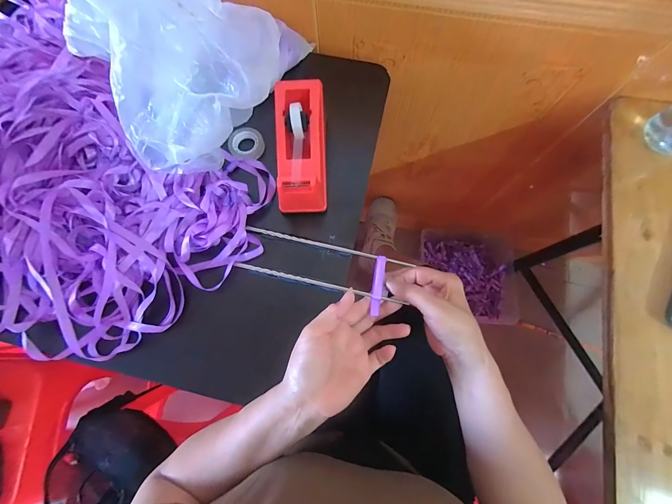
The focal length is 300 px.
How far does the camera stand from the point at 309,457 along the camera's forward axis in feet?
1.076

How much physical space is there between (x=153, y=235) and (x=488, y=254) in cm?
106.6

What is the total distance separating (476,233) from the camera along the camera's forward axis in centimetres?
109.1

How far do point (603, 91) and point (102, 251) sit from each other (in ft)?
2.366

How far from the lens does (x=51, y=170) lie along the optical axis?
13.82 inches

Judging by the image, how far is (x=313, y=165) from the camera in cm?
35.8

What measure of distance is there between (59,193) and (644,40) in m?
0.736

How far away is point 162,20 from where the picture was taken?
0.877ft

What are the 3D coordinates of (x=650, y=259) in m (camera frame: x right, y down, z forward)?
(0.409, 0.011, 0.392)

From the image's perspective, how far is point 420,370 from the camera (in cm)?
48.3

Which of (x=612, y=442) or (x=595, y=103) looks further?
(x=595, y=103)

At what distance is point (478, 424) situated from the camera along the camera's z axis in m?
0.333

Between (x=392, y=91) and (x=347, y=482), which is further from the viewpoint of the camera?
(x=392, y=91)

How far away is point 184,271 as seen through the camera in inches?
14.33

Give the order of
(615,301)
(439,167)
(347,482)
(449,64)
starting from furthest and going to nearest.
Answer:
(439,167), (449,64), (615,301), (347,482)

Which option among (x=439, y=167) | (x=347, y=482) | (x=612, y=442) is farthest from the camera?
(x=439, y=167)

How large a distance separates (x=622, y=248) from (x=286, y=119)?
1.499ft

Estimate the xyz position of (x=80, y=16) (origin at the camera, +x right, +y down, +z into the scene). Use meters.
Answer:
(-0.237, -0.219, 0.281)

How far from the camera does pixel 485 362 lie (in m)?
0.319

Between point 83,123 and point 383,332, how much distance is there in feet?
1.390

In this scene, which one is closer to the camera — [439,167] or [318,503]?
[318,503]

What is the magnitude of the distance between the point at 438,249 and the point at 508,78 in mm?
666

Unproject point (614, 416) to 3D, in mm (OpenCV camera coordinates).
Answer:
(322, 191, 349)
